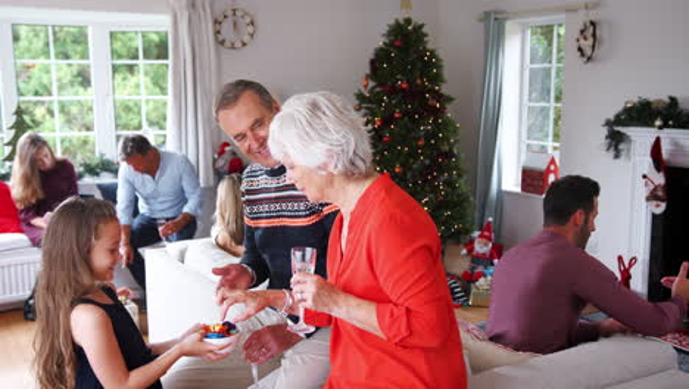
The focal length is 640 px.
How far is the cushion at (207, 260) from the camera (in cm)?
353.3
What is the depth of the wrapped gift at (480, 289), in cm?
489.8
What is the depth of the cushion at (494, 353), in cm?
194.3
